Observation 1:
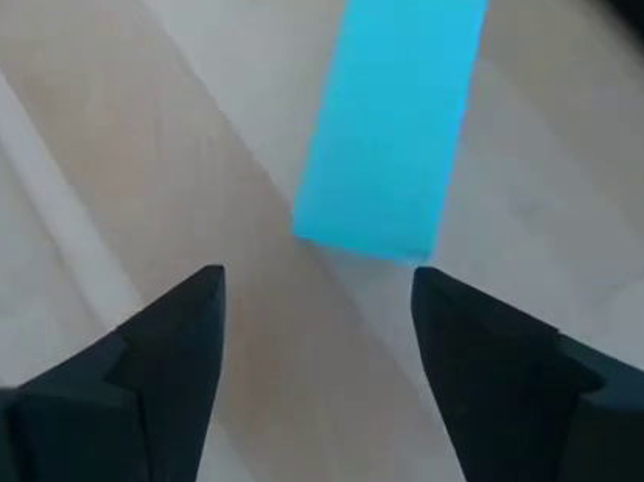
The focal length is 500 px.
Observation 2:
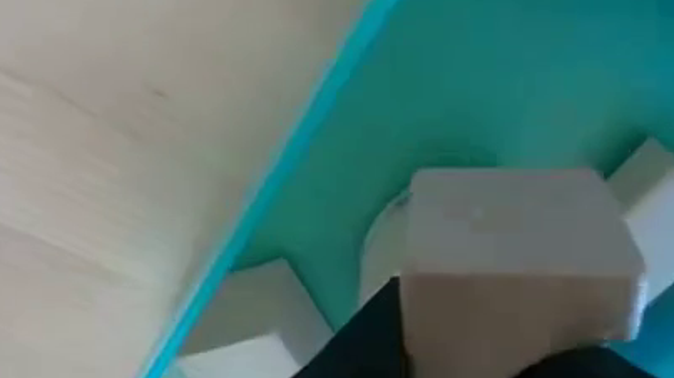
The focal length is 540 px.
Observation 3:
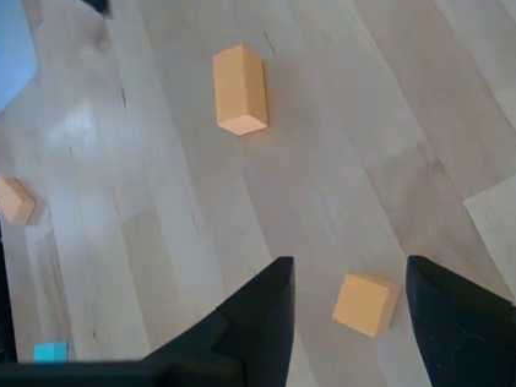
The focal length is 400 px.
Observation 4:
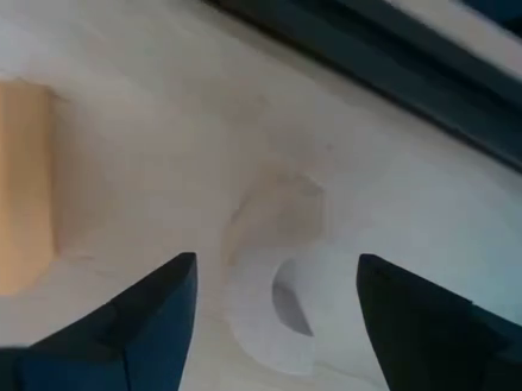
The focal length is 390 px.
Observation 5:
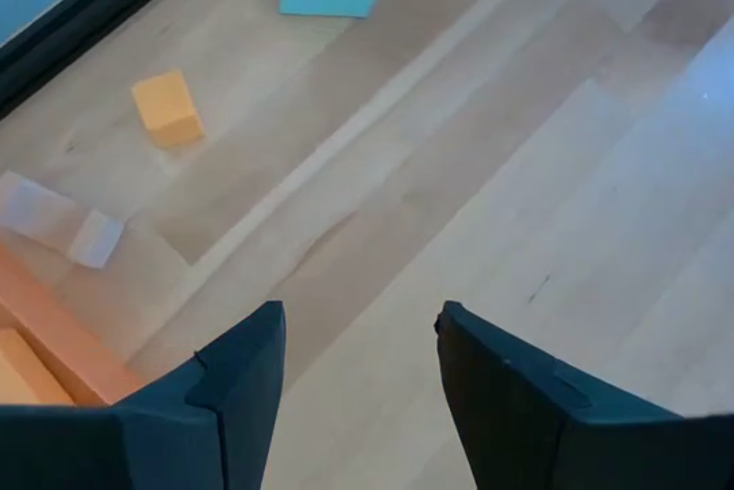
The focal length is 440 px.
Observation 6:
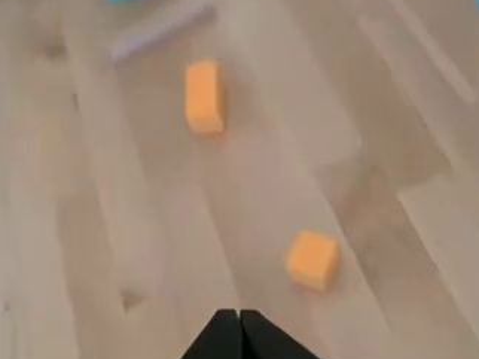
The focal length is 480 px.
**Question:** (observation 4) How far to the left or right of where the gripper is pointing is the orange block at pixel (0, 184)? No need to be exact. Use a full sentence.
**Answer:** The left/right displacement of the orange block at pixel (0, 184) relative to the tool tip is 7 centimeters to the left.

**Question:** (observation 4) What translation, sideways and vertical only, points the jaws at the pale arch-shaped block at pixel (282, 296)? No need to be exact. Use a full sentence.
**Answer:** Aiming the tool tip at the pale arch-shaped block at pixel (282, 296) without moving forward requires 1 centimeter to the right and 3 centimeters down.

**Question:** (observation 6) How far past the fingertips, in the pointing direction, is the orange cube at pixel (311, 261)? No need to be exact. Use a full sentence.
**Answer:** The fingertips would come level with the orange cube at pixel (311, 261) after a forward move of 22 centimeters.

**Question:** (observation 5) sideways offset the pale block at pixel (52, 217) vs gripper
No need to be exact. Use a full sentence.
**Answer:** The horizontal offset in the image from the tool tip to the pale block at pixel (52, 217) is 17 centimeters to the left.

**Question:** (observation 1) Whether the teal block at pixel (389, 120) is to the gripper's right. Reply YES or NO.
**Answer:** YES

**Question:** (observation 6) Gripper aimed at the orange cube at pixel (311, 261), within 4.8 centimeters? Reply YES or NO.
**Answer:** NO

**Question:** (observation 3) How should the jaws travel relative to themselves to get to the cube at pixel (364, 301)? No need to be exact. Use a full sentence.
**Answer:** Along the gripper's own axes, the cube at pixel (364, 301) is offset from the fingertips by 2 centimeters to the right, 8 centimeters down and 11 centimeters forward.

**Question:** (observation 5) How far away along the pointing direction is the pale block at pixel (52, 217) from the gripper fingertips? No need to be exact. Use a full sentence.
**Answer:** Along the tool axis, the pale block at pixel (52, 217) sits beyond the tool tip by 15 centimeters.

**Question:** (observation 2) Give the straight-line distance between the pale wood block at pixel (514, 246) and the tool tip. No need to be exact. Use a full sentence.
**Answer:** From the end effector fingertips to the pale wood block at pixel (514, 246) it is 4 centimeters.

